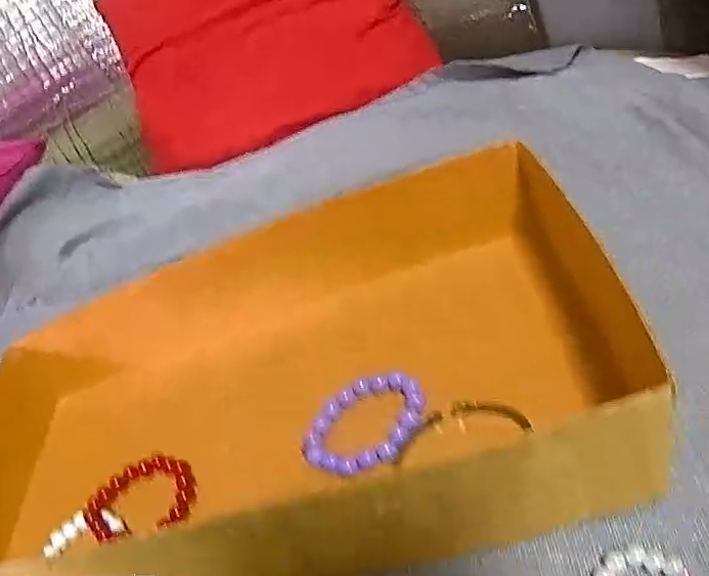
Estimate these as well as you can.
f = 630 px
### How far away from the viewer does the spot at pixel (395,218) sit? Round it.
0.36m

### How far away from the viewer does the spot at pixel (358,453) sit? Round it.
0.27m

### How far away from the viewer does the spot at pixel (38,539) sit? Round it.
0.32m

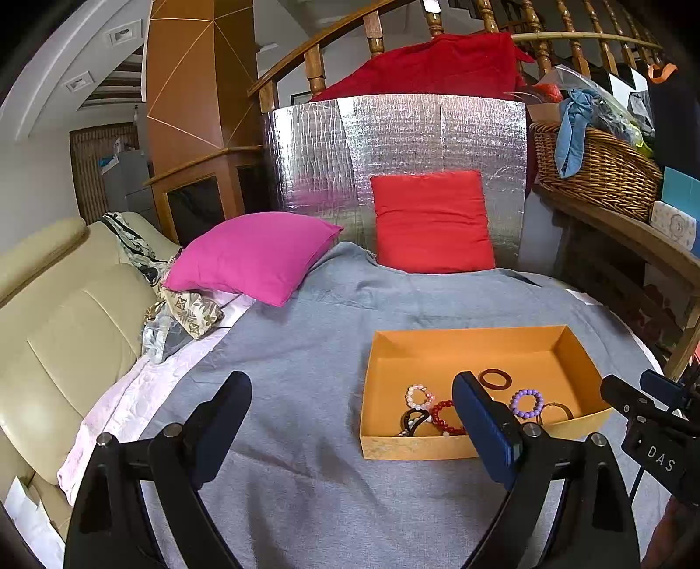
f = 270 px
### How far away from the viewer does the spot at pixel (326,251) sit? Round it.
0.70m

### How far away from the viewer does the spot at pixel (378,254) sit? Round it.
0.87m

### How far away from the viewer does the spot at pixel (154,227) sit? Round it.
0.90m

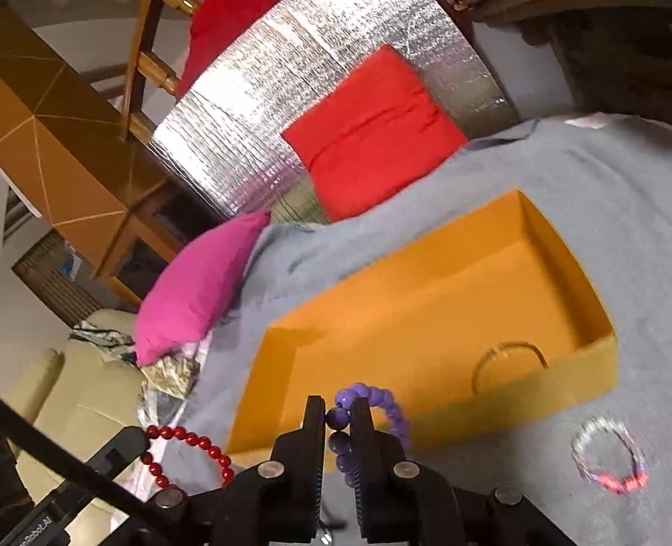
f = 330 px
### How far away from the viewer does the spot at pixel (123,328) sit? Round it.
1.00m

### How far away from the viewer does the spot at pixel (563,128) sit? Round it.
0.41m

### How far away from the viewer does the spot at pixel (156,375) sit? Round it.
0.76m

